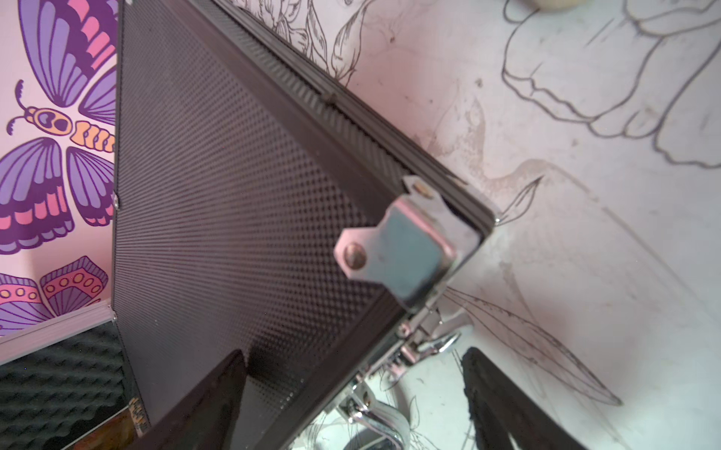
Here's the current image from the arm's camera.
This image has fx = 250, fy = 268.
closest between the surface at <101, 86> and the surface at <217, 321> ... the surface at <217, 321>
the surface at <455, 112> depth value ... 10 centimeters
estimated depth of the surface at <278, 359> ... 8 centimeters
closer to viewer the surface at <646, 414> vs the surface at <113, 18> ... the surface at <646, 414>
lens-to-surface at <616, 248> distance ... 8 centimeters
